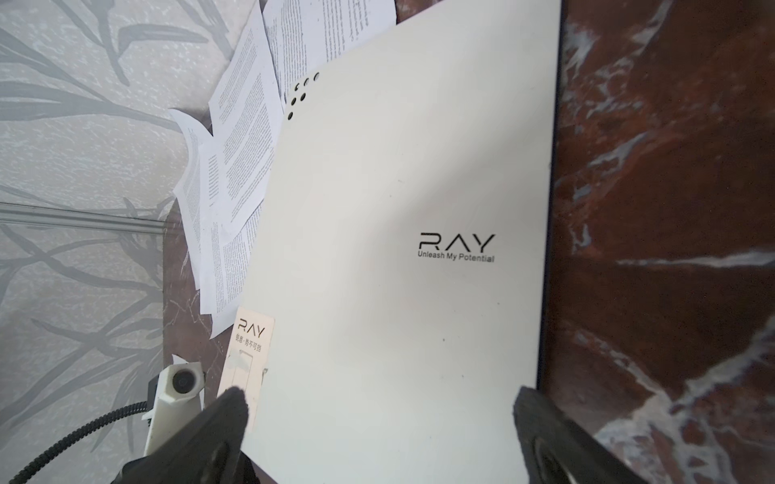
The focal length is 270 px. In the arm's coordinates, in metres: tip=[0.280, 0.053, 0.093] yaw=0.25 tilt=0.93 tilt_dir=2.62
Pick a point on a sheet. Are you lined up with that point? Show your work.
Sheet: pixel (246, 109)
Going straight down, the gripper lands at: (471, 356)
Error right in the picture ≈ -0.335 m
Error up in the picture ≈ 0.278 m
Picture right, in the arm's axes = (cos(yaw), sin(yaw)) = (cos(0.25), sin(0.25)) = (0.969, 0.247)
Picture up, in the arm's axes = (-sin(yaw), cos(yaw)) = (-0.247, 0.969)
Move = error right × picture right + error up × picture up = -0.335 × (0.969, 0.247) + 0.278 × (-0.247, 0.969) = (-0.393, 0.187) m
New position = tip + move = (0.280, 0.053) + (-0.393, 0.187) = (-0.113, 0.240) m
Length of the move = √((-0.393)² + 0.187²) = 0.435 m
Lined up (within 0.02 m)? 0.435 ≥ 0.02, so no
